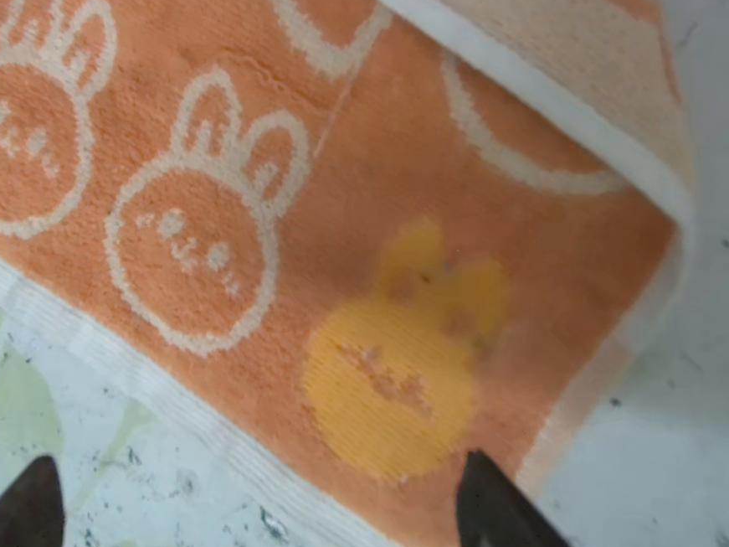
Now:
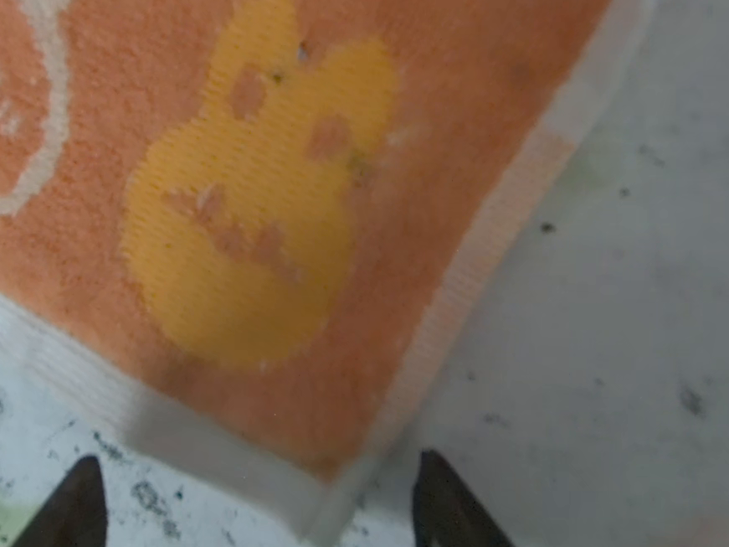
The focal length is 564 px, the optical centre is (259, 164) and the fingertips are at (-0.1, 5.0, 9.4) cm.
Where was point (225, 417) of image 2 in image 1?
[370, 515]
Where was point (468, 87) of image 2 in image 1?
[560, 303]
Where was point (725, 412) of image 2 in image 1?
out of view
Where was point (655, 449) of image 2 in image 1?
out of view
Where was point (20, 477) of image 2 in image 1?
[197, 543]
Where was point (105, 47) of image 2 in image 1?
[307, 245]
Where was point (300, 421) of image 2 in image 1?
[427, 524]
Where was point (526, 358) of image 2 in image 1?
[600, 496]
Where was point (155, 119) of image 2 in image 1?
[337, 295]
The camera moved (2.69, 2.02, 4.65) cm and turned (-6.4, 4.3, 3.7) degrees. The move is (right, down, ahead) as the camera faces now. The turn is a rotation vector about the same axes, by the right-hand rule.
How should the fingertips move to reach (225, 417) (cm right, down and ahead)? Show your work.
Match in image 1: (370, 515)
Lens distortion: small
With the camera's turn undone = (370, 515) rotated by (6.4, -4.3, -3.7) degrees = (340, 423)
Shift in x = 340 - 225 = 115 px
Pixels from centre = 340 - 259 = 81 px
Depth = (focal length * move right - pixels from centre * move ahead) / shift = (564 * 2.69 - 81 * 4.65) / 115 = (1517.16 - 376.65) / 115 = 1140.51 / 115 = 9.9 cm
Right of the camera ≈ -0.6 cm
Down from the camera ≈ 4.1 cm
From the fingertips = (right, down, depth) - fingertips = (-0.6, 4.1, 9.9) - (-0.1, 5.0, 9.4) = (-0.5, -0.9, 0.5) cm
Between the fingers? maybe
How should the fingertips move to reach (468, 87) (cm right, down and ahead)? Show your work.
Match in image 1: (560, 303)
Lens distortion: small, but non-square pixels can throw off triangulation
Estimated depth ≈ 8.3 cm
Right of the camera = (x - centre x) * depth / focal length = (468 - 259) * 8.3 / 564 = 3.1 cm
Down from the camera = (y - centre y) * depth / focal length = (87 - 164) * 8.3 / 564 = -1.1 cm
From the fingertips = (right, down, depth) - fingertips = (3.1, -1.1, 8.3) - (-0.1, 5.0, 9.4) = (3.2, -6.1, -1.1) cm
Between the fingers? no
